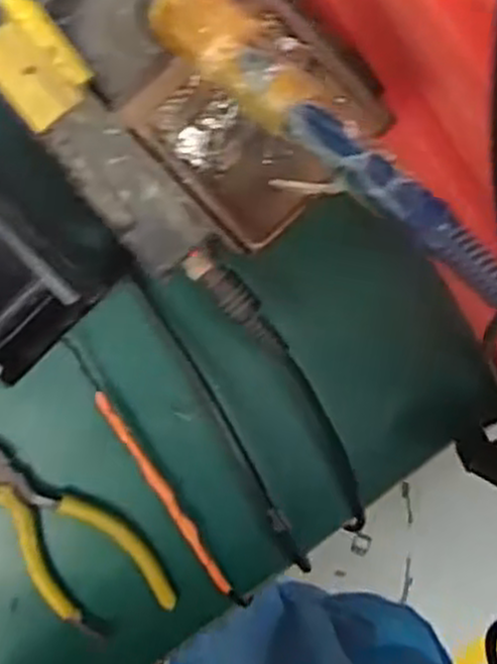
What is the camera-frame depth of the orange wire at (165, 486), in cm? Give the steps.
Edges: (96, 391), (231, 594)
Actual size across the line of sight: about 11.5 cm
Size in the image = sqrt((231 - 96)^2 + (594 - 391)^2) = 244 px
Focal length: about 790 px
Distance = focal length * actual size / size in the image = 790 * 11.5 / 244 = 37.2 cm
